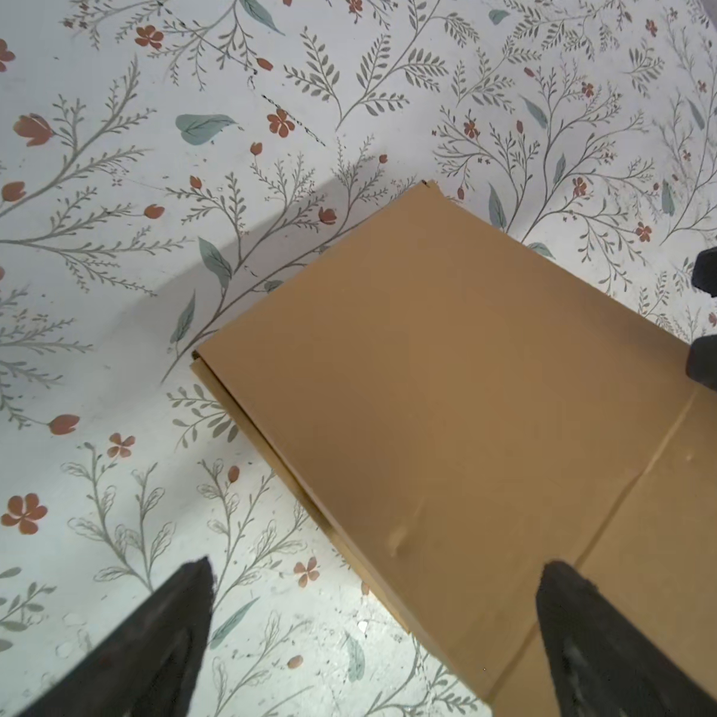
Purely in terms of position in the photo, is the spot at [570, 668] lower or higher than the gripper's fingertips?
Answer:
lower
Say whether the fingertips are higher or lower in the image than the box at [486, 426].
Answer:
lower
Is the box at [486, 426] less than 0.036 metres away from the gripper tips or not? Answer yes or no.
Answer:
no
